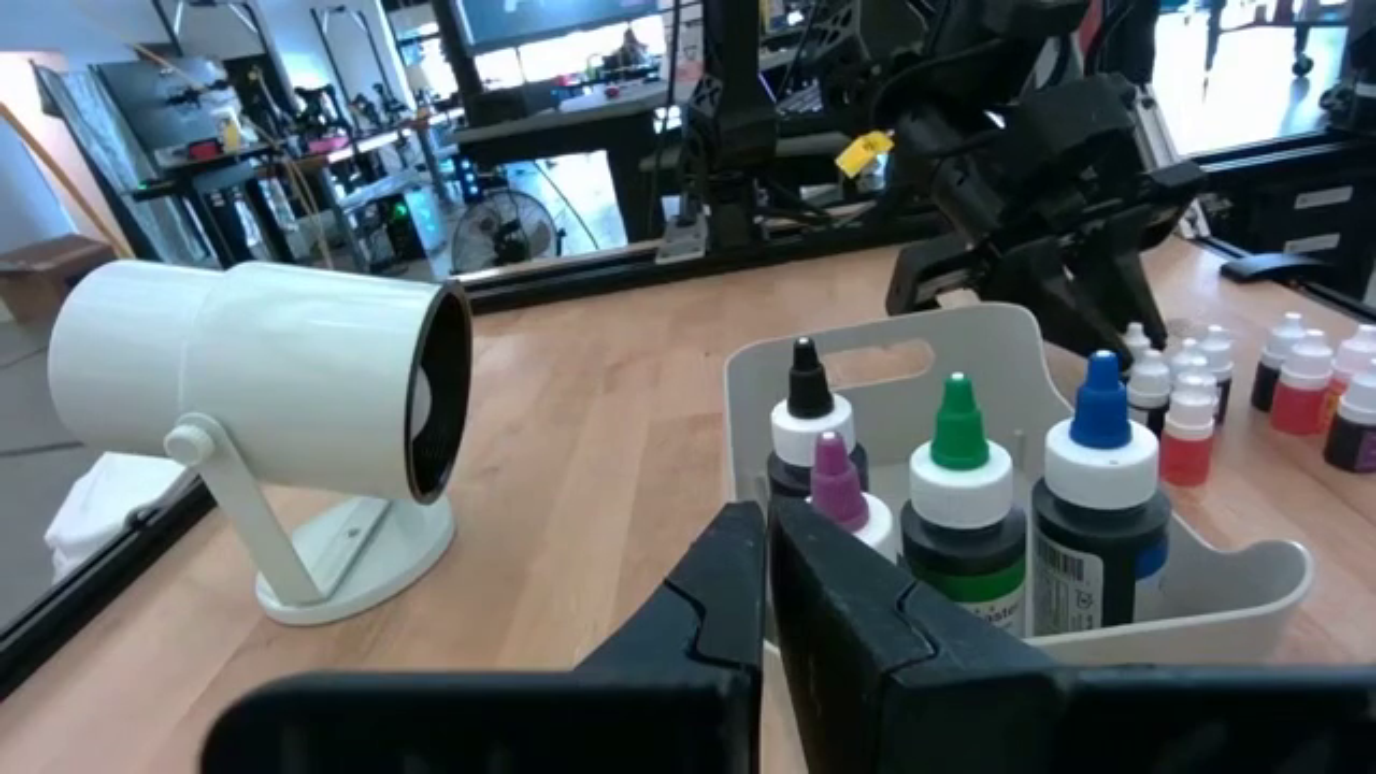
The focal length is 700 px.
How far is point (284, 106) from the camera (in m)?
4.224
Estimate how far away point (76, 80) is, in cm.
394.8
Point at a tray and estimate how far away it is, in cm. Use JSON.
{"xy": [1235, 592], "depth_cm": 18.6}
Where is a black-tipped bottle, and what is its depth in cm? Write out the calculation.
Pixel: (813, 411)
Edge pixels: (772, 418), (852, 418)
Size in the image = 852 - 772 = 80 px
Real size ≈ 2.6 cm
Depth = focal length * real size / size in the image = 700 * 2.6 / 80 = 22.8 cm
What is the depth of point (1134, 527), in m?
0.185
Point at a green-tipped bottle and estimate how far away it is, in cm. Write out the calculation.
Pixel: (962, 517)
Edge pixels: (910, 502), (1013, 504)
Size in the image = sqrt((1013 - 910)^2 + (504 - 502)^2) = 103 px
Real size ≈ 2.8 cm
Depth = focal length * real size / size in the image = 700 * 2.8 / 103 = 19.0 cm
